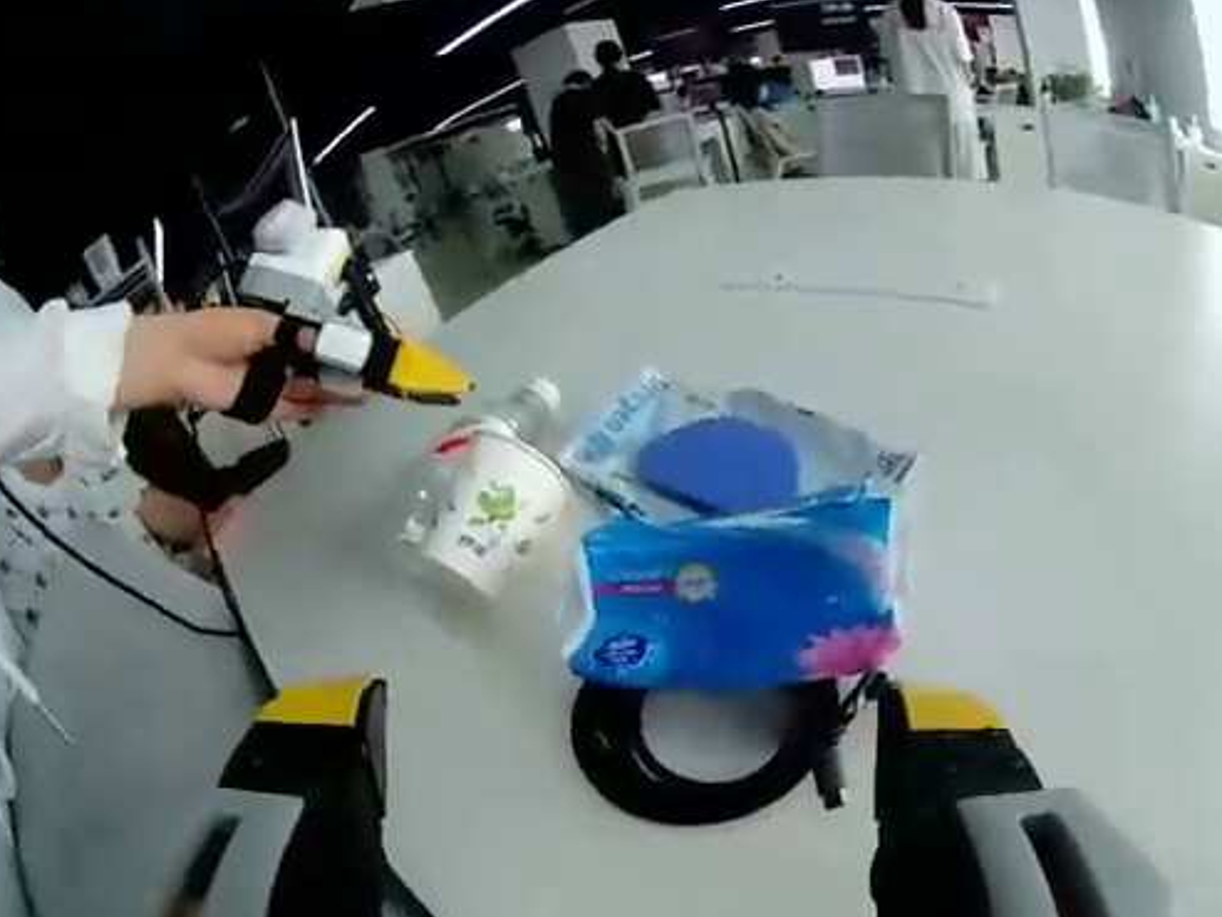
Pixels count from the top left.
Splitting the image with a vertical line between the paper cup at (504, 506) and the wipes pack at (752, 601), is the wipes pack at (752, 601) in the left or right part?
right
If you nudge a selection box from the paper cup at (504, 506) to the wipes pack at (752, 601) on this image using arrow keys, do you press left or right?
right
